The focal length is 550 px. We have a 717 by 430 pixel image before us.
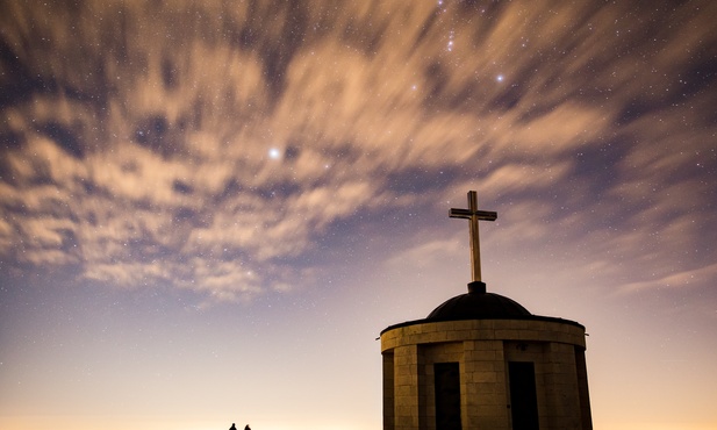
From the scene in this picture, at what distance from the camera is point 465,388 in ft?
57.1

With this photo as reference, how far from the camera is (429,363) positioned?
1853 centimetres

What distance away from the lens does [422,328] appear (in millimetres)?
18641

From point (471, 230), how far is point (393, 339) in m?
5.38

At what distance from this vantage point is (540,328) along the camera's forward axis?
59.2 ft

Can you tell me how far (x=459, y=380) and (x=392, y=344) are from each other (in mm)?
2847

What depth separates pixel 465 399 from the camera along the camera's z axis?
1730cm

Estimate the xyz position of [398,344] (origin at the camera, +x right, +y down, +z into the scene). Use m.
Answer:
(1.37, 4.50, 19.27)

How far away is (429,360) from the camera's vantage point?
18562 mm

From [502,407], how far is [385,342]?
501cm

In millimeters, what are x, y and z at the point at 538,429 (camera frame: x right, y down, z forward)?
(5604, 6671, 17250)

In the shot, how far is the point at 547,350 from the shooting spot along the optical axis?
59.4 ft

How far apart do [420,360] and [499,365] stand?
2.60m

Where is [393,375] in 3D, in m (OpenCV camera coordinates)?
(1.30, 5.99, 20.62)

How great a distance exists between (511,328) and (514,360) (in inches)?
42.0

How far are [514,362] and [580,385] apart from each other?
3.27 metres

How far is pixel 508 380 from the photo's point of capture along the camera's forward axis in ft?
57.2

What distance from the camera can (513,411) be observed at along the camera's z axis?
1734cm
